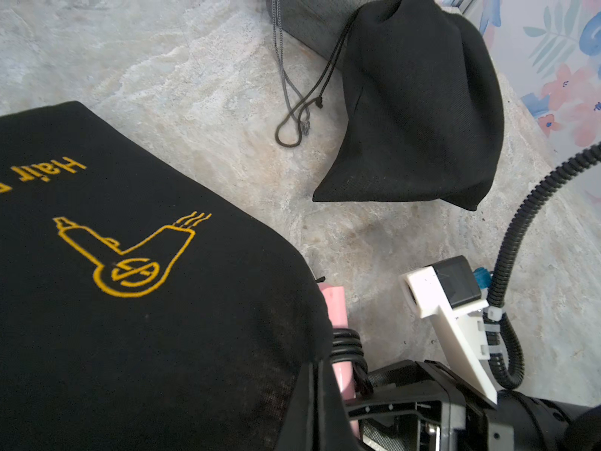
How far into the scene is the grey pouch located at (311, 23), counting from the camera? 31 centimetres
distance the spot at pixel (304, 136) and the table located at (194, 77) 13 centimetres
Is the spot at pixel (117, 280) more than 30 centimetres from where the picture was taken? no
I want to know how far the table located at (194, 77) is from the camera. 29 centimetres
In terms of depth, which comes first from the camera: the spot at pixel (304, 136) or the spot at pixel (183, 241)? the spot at pixel (183, 241)
